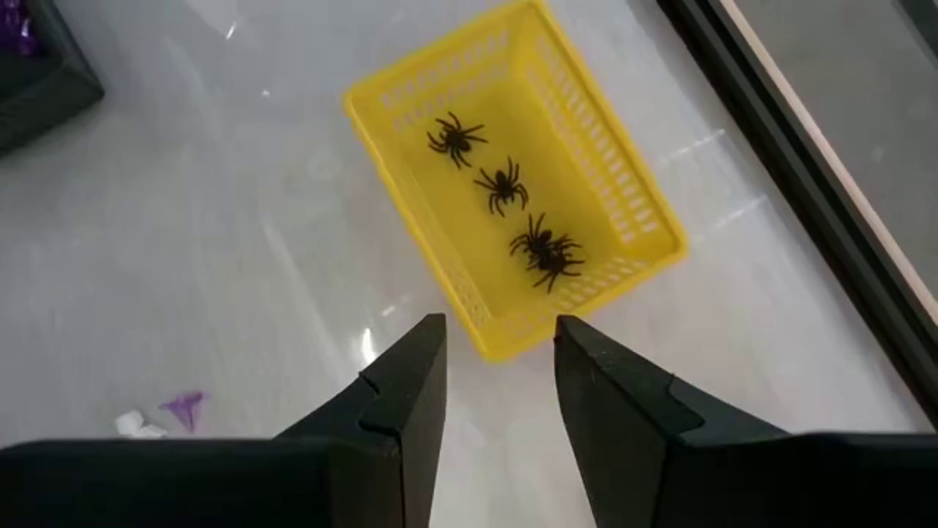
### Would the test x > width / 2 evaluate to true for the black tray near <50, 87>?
No.

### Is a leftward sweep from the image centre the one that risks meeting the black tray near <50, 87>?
Yes.

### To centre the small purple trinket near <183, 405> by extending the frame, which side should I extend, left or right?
Left.

